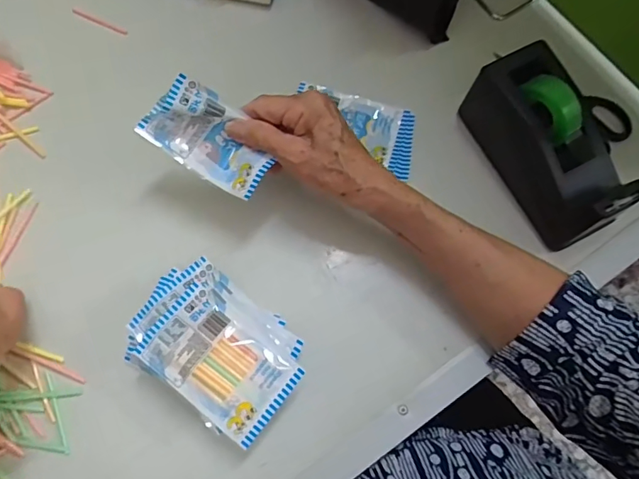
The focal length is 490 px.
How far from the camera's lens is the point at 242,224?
42.0 cm

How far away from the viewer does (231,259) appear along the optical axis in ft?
1.370

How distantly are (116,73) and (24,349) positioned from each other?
30.7cm

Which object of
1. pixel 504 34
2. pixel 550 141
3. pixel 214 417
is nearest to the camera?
pixel 214 417

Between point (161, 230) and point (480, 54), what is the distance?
33.6 cm

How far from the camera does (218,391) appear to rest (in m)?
0.332

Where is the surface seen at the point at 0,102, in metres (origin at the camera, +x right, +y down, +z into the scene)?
(-0.291, -0.125, 0.437)

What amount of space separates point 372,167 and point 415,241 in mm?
63

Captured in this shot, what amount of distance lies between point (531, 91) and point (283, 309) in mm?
258

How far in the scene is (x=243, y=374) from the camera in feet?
1.102

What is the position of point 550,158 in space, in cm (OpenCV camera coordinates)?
(17.3, -6.1, 37.2)

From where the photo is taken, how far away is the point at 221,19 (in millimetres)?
494

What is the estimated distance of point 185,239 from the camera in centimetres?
42.2

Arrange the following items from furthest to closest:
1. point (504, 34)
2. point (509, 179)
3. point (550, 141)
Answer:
1. point (504, 34)
2. point (509, 179)
3. point (550, 141)

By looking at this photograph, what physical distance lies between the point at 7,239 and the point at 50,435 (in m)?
0.166

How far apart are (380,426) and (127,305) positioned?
22.6cm

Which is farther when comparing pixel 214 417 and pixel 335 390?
pixel 335 390

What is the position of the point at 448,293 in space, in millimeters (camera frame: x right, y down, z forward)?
(99, 42, 381)

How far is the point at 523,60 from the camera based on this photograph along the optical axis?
390mm

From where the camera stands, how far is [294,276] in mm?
407

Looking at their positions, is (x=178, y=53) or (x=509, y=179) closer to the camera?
(x=509, y=179)

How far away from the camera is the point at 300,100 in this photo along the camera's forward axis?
0.342 m
